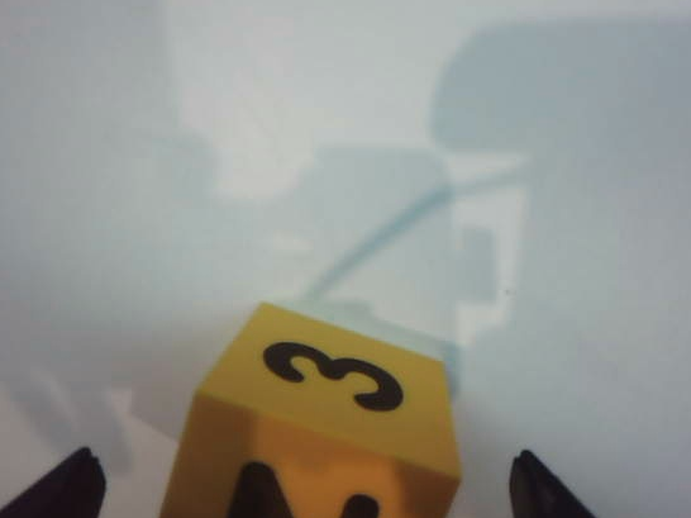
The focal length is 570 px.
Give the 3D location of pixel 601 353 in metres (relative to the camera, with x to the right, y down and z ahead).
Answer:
(0.063, 0.023, 0.141)

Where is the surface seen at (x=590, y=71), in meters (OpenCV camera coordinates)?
(0.054, -0.042, 0.126)

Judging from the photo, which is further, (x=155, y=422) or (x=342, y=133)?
(x=155, y=422)

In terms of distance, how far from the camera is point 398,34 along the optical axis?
0.425 feet

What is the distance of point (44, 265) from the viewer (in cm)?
15.3

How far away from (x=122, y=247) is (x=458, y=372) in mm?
92

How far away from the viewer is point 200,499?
4.16 inches

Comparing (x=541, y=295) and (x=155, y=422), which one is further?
(x=155, y=422)

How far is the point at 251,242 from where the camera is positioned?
145 mm

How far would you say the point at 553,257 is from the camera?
5.40 inches

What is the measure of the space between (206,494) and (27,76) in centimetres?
10.8

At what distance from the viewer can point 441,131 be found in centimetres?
13.3

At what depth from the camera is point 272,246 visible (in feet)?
0.47

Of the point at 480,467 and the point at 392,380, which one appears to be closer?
the point at 392,380

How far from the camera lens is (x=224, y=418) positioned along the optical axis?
0.335ft

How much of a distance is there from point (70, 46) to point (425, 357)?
0.12 m

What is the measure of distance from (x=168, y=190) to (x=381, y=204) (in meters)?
0.05

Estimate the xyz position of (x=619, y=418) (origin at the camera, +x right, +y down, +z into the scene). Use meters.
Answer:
(0.069, 0.040, 0.145)

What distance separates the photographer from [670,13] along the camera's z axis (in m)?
0.12

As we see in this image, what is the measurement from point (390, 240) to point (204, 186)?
4.8 centimetres

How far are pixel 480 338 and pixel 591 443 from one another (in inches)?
1.58
